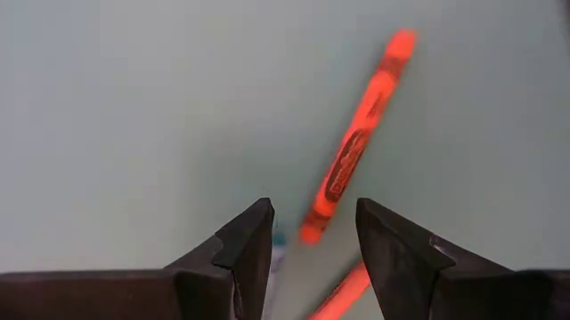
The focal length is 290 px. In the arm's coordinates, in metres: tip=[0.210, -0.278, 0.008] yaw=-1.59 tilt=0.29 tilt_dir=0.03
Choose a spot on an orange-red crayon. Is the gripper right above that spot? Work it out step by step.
Orange-red crayon: pixel (357, 142)
Where the gripper would land: (313, 209)
Gap right in the image ≈ 0.016 m
Gap up in the image ≈ 0.026 m
Image right, in the arm's axes = (cos(yaw), sin(yaw)) = (cos(-1.59), sin(-1.59)) = (-0.019, -1.000)
Image up, in the arm's axes = (-sin(yaw), cos(yaw)) = (1.000, -0.019)
Move = gap right * image right + gap up * image up = 0.016 * (-0.019, -1.000) + 0.026 * (1.000, -0.019) = (0.026, -0.016) m
Goal = tip + move = (0.210, -0.278) + (0.026, -0.016) = (0.236, -0.294) m
Length of the move = sqrt(0.026^2 + (-0.016)^2) = 0.031 m
Lined up (within 0.02 m)? 0.031 >= 0.02, so no
